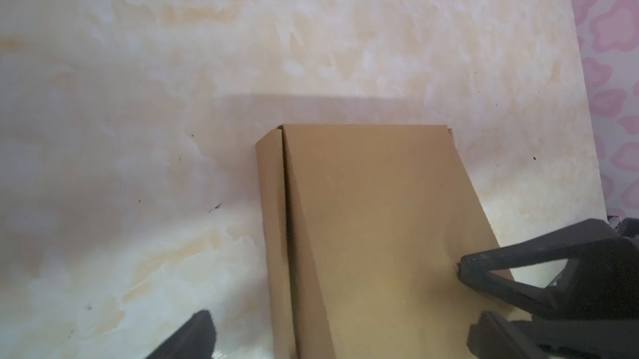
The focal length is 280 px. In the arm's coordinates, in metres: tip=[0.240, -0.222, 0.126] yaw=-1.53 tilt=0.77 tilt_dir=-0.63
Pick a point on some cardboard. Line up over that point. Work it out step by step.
Cardboard: pixel (383, 221)
Going straight down, the gripper lands at: (252, 263)
Offset right in the image ≈ 0.058 m
Offset up in the image ≈ 0.030 m
Image right, in the arm's axes = (cos(yaw), sin(yaw)) = (cos(-1.53), sin(-1.53)) = (0.041, -0.999)
Image up, in the arm's axes = (-sin(yaw), cos(yaw)) = (0.999, 0.041)
Move = offset right * image right + offset up * image up = 0.058 * (0.041, -0.999) + 0.030 * (0.999, 0.041) = (0.032, -0.057) m
Goal = tip + move = (0.240, -0.222) + (0.032, -0.057) = (0.272, -0.279) m
Distance to move = sqrt(0.032^2 + (-0.057)^2) = 0.065 m
Lined up before moving (within 0.02 m)? 0.065 >= 0.02, so no
